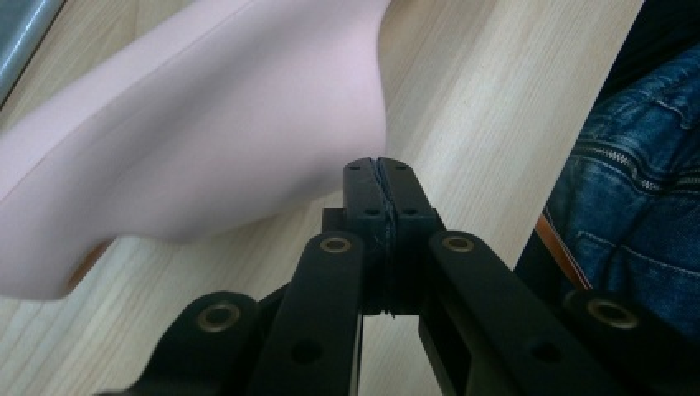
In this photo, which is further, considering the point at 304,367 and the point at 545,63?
the point at 545,63

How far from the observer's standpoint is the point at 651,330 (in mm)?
57

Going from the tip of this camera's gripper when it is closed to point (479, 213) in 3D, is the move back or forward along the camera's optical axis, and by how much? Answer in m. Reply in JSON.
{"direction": "forward", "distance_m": 0.102}

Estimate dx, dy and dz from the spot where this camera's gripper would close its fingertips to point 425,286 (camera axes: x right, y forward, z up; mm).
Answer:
(14, -20, -26)

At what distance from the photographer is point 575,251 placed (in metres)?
0.27

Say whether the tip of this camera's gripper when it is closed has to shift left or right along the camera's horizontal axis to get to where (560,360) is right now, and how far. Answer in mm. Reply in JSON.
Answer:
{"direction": "right", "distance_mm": 25}

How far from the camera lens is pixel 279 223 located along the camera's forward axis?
7.72 inches

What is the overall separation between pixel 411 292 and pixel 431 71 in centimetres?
15.5

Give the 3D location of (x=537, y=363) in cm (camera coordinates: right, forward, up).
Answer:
(2.6, 4.9, -2.3)

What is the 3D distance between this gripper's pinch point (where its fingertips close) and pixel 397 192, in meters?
0.01

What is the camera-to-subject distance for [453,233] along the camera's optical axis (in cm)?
8.5

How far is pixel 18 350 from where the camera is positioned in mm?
181

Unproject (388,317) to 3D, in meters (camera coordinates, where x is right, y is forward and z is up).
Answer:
(0.022, 0.202, -0.067)

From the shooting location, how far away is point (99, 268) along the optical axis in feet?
0.61

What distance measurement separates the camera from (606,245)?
0.826ft

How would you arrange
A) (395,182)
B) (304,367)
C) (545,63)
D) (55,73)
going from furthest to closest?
(545,63) → (55,73) → (395,182) → (304,367)

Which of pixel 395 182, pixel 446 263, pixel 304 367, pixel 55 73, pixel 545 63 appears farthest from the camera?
pixel 545 63

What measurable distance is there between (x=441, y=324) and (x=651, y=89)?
11.70 inches

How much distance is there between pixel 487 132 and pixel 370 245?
15.2cm

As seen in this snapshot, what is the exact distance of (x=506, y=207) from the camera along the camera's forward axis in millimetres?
211

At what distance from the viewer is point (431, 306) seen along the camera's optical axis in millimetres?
83

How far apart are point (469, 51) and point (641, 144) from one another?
0.491 ft

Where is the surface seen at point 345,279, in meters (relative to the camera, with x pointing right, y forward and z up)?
(-0.001, 0.069, -0.016)

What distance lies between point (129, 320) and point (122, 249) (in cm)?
3.8

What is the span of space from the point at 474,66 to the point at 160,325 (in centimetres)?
22.7

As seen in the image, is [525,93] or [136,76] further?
[525,93]

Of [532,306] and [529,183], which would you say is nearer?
[532,306]
